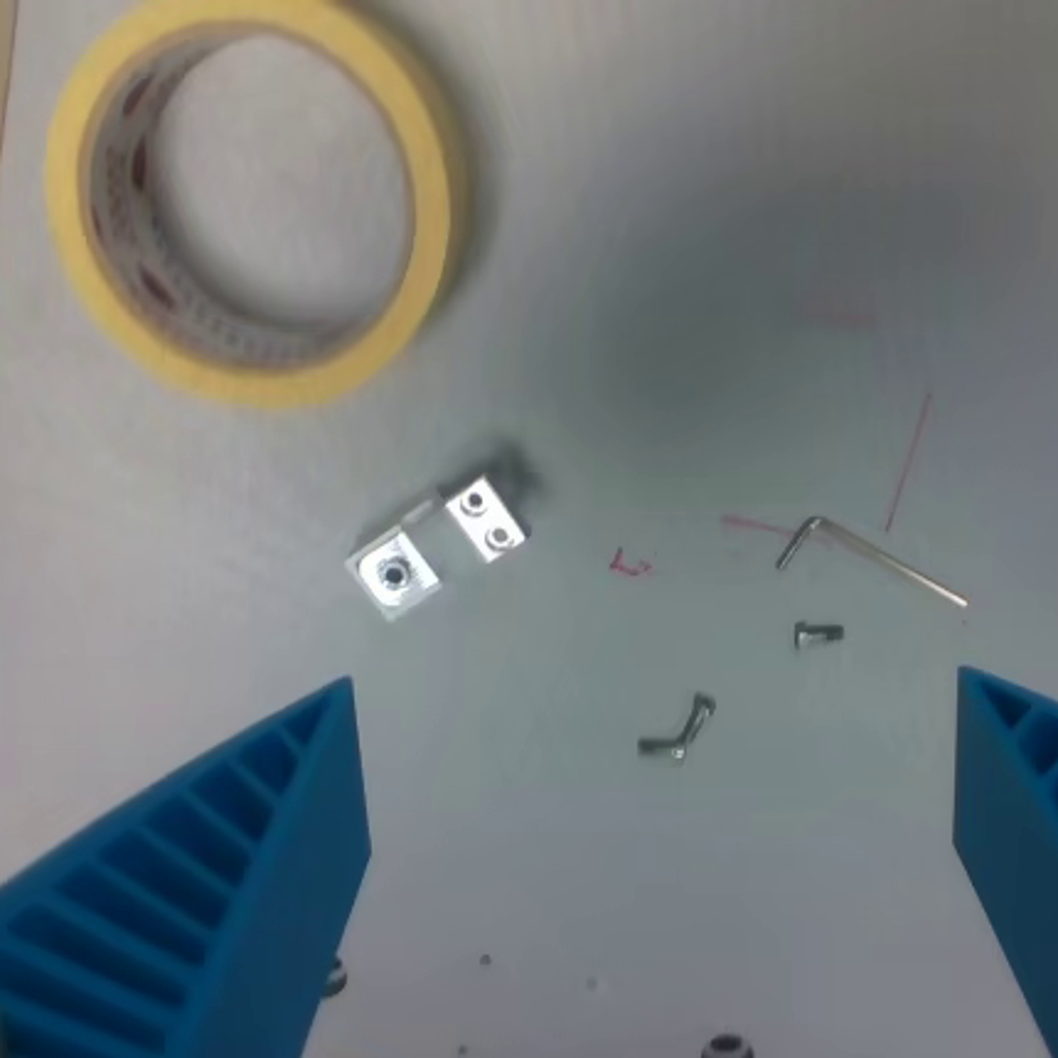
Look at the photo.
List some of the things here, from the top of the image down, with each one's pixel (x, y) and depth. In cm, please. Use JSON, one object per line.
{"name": "yellow masking tape roll", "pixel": [121, 266], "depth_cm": 38.0}
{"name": "silver metal bracket", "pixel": [402, 567], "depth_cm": 42.7}
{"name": "small metal screw", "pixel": [805, 633], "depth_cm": 45.9}

